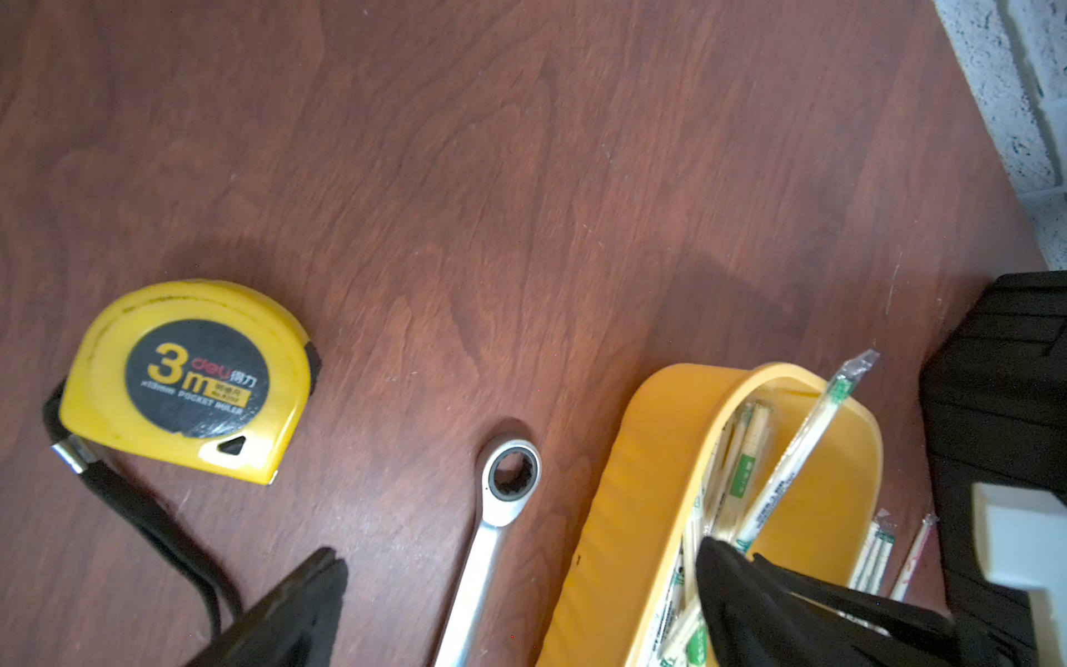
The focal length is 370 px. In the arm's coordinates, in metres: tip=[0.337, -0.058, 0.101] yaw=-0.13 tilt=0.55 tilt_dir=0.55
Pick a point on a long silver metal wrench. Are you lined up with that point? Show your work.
Long silver metal wrench: pixel (502, 498)
Spot straight below the gripper: (446, 430)
Offset right in the image ≈ 0.022 m
Offset up in the image ≈ -0.032 m
Image right, in the arm's axes = (cos(yaw), sin(yaw)) = (cos(-0.13), sin(-0.13)) = (0.992, -0.130)
Image up, in the arm's axes = (-sin(yaw), cos(yaw)) = (0.130, 0.992)
Move = offset right × image right + offset up × image up = 0.022 × (0.992, -0.130) + (-0.032) × (0.130, 0.992) = (0.018, -0.035) m
New position = tip + move = (0.337, -0.058) + (0.018, -0.035) = (0.355, -0.093) m
Length of the move = √(0.018² + (-0.035)²) = 0.039 m
Lined up (within 0.02 m)? 0.039 ≥ 0.02, so no
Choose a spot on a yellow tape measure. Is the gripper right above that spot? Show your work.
Yellow tape measure: pixel (194, 371)
Spot straight below the gripper: (446, 430)
Offset right in the image ≈ -0.081 m
Offset up in the image ≈ 0.039 m
Image right, in the arm's axes = (cos(yaw), sin(yaw)) = (cos(-0.13), sin(-0.13)) = (0.992, -0.130)
Image up, in the arm's axes = (-sin(yaw), cos(yaw)) = (0.130, 0.992)
Move = offset right × image right + offset up × image up = -0.081 × (0.992, -0.130) + 0.039 × (0.130, 0.992) = (-0.075, 0.049) m
New position = tip + move = (0.337, -0.058) + (-0.075, 0.049) = (0.262, -0.009) m
Length of the move = √((-0.075)² + 0.049²) = 0.090 m
Lined up (within 0.02 m)? 0.090 ≥ 0.02, so no
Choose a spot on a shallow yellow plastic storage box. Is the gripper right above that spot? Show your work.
Shallow yellow plastic storage box: pixel (679, 408)
Spot straight below the gripper: (446, 430)
Offset right in the image ≈ 0.105 m
Offset up in the image ≈ 0.006 m
Image right, in the arm's axes = (cos(yaw), sin(yaw)) = (cos(-0.13), sin(-0.13)) = (0.992, -0.130)
Image up, in the arm's axes = (-sin(yaw), cos(yaw)) = (0.130, 0.992)
Move = offset right × image right + offset up × image up = 0.105 × (0.992, -0.130) + 0.006 × (0.130, 0.992) = (0.105, -0.008) m
New position = tip + move = (0.337, -0.058) + (0.105, -0.008) = (0.442, -0.066) m
Length of the move = √(0.105² + (-0.008)²) = 0.105 m
Lined up (within 0.02 m)? 0.105 ≥ 0.02, so no
